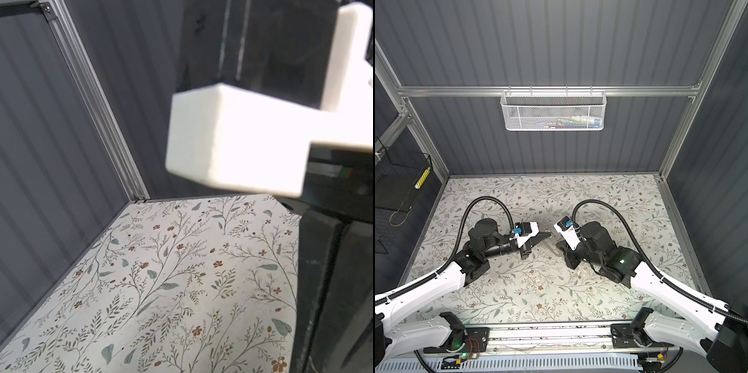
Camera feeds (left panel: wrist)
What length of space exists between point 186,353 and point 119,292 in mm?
196

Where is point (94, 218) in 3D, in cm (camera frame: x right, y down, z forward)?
(-21.5, 7.7, 78.9)

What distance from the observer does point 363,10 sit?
74 mm

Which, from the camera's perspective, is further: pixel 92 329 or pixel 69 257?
pixel 69 257

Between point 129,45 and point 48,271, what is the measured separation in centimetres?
47.0

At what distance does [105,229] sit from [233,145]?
2.426 ft

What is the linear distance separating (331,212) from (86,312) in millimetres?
518

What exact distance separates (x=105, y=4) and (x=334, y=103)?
2.375ft

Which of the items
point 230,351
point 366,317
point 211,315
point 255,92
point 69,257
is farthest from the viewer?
point 69,257

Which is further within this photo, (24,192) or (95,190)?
(95,190)

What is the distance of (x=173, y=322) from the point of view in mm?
454

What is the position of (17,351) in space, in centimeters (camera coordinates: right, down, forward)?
(-26.5, 24.8, 52.0)

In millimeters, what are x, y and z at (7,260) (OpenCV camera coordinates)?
(-317, 129, 609)

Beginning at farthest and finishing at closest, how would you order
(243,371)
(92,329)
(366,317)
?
(92,329) > (243,371) > (366,317)

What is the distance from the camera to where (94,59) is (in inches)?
30.48

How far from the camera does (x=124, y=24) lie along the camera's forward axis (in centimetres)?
70.2

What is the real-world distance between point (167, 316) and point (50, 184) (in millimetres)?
385

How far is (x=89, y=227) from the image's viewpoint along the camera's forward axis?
2.536 feet

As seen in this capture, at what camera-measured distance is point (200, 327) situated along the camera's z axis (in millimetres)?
428

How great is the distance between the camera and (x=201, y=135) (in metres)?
0.073

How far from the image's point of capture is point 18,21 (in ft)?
2.219

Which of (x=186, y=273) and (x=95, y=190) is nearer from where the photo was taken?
(x=186, y=273)

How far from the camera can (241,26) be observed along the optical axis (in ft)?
0.215
